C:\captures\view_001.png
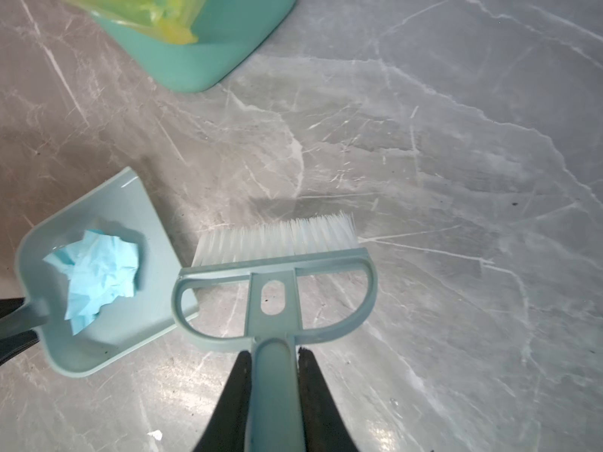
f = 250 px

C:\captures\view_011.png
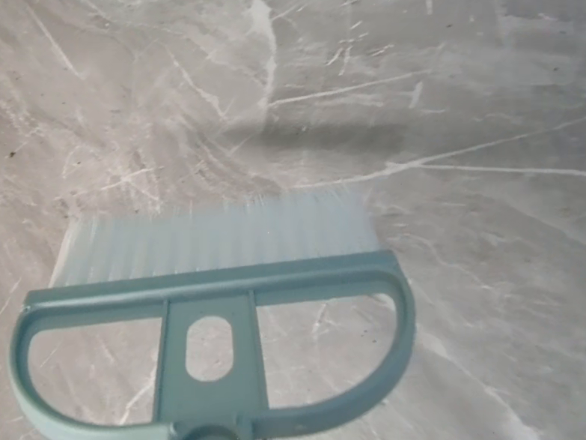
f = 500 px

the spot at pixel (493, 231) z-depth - 214 mm
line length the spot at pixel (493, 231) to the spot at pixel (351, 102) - 76 mm
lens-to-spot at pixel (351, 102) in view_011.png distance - 230 mm
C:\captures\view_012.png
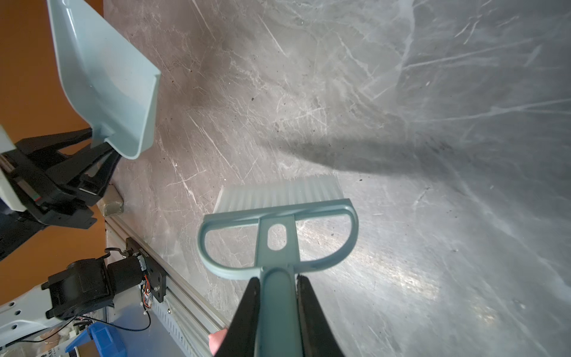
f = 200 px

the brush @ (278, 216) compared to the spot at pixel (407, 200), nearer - the brush @ (278, 216)
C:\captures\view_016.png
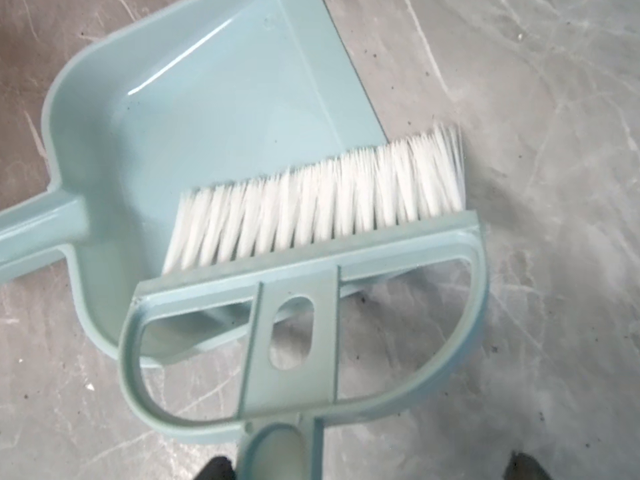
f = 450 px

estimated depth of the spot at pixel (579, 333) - 127 mm
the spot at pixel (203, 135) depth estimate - 187 mm
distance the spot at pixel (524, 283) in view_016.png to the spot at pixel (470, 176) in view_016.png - 38 mm
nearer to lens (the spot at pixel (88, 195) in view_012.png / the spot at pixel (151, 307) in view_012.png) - the spot at pixel (88, 195) in view_012.png
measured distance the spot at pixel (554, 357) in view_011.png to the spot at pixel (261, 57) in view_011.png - 167 mm
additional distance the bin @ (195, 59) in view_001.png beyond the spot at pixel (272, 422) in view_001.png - 138 mm
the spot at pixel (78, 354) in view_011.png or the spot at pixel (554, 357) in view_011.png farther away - the spot at pixel (78, 354) in view_011.png
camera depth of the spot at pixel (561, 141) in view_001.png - 218 mm
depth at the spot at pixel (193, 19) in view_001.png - 158 mm
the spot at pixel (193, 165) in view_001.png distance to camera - 237 mm
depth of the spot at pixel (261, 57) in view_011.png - 241 mm
